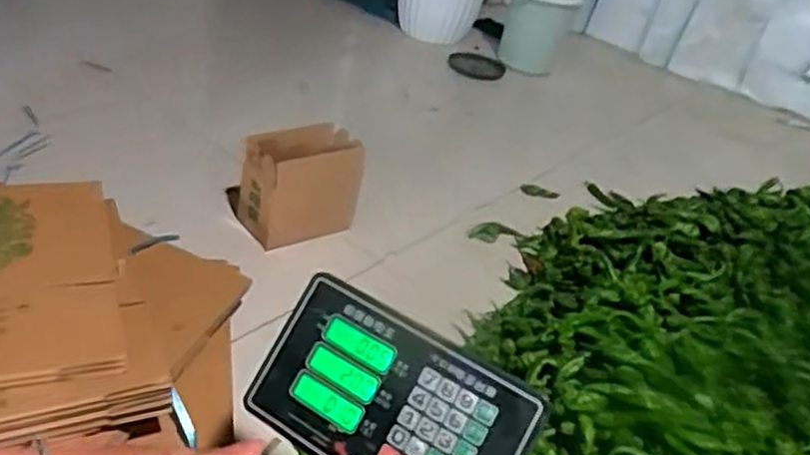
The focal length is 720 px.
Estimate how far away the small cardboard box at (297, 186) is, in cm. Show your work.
Opposite edges: (230, 195), (358, 195)
Actual size ~ 25.4 cm
Apparent size = 358 - 230 = 128 px
Distance from the camera = focal length * actual size / apparent size = 720 * 25.4 / 128 = 142.9 cm
